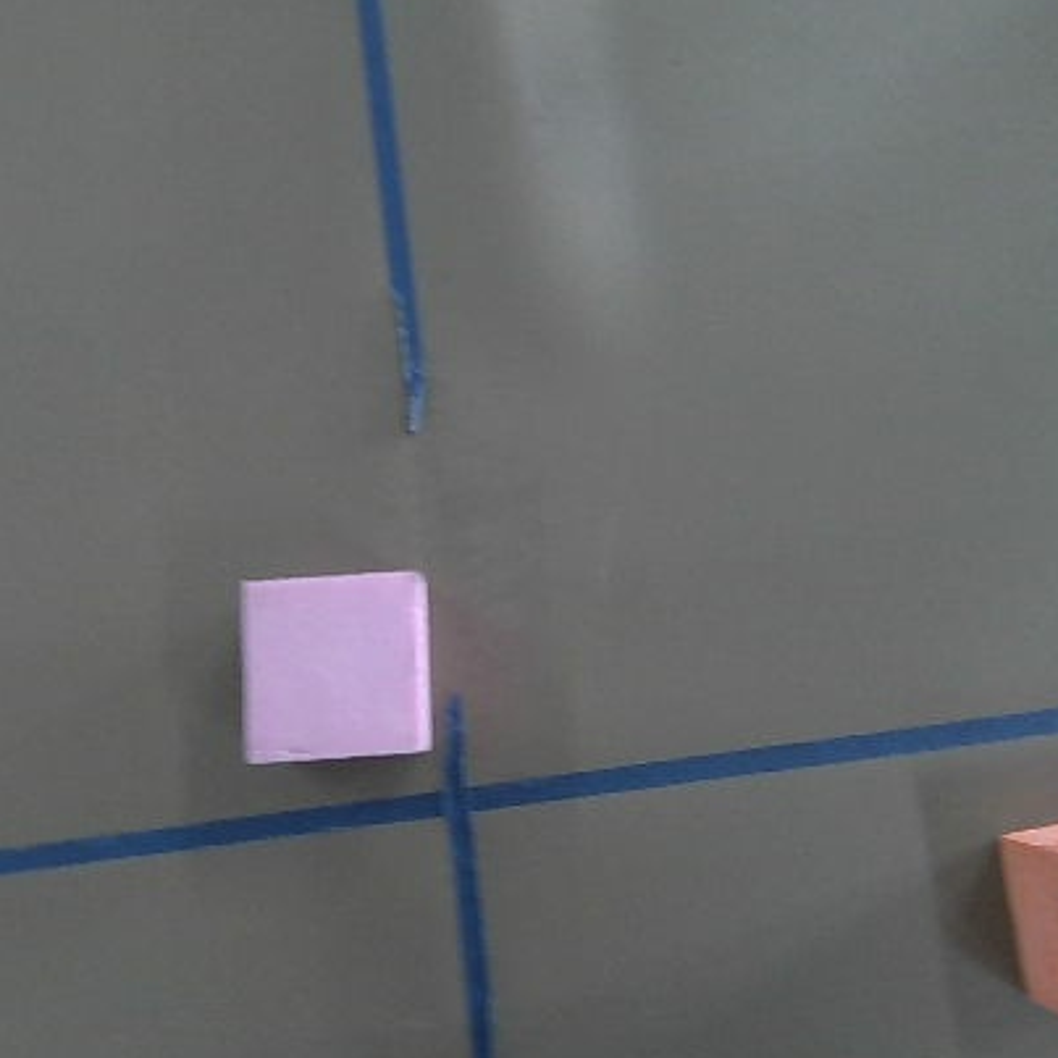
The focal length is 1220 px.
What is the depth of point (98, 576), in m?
0.44
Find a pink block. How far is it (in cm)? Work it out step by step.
Pixel: (332, 644)
Edge pixels: (333, 577), (338, 758)
Apparent size = √((338 − 333)² + (758 − 577)²) = 181 px
Actual size ≈ 5.8 cm
Depth = focal length × actual size / apparent size = 1220 × 5.8 / 181 = 39.1 cm
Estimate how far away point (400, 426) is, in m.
0.45
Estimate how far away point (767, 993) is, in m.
0.44
